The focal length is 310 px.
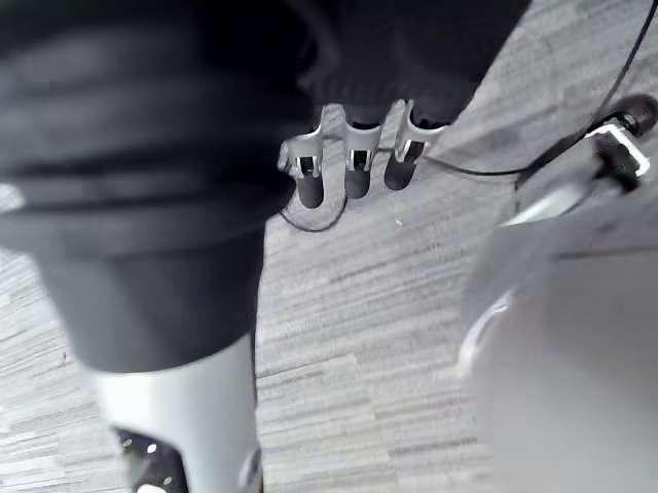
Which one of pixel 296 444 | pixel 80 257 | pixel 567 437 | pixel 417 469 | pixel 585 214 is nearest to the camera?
pixel 80 257

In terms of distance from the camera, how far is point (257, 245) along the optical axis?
0.064m

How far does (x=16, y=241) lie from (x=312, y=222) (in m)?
0.559

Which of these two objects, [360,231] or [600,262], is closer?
[600,262]

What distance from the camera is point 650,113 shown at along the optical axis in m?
0.429

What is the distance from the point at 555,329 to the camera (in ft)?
0.524

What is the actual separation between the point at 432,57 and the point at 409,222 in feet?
1.588

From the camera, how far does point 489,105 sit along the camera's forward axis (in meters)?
0.499

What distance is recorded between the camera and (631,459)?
0.422 feet

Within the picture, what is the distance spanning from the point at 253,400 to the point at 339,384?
1.828 ft

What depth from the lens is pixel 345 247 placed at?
0.581m

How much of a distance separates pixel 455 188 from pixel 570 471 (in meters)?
0.434

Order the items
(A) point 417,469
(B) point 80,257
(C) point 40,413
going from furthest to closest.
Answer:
(C) point 40,413
(A) point 417,469
(B) point 80,257

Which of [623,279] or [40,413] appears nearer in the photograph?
[623,279]

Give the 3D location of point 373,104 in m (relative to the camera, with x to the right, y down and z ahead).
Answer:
(0.015, -0.044, 0.090)

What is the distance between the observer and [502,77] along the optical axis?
49.3cm

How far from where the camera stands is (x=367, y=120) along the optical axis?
4.99 inches

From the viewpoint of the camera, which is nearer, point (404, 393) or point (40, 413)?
point (404, 393)

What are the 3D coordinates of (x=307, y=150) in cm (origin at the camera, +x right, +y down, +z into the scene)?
(-0.6, -4.9, 14.1)

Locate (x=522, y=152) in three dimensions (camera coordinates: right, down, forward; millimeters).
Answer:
(313, -164, 485)

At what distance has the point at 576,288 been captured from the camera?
154mm

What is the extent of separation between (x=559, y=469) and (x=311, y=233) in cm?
49.0

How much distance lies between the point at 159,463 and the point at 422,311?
1.701ft
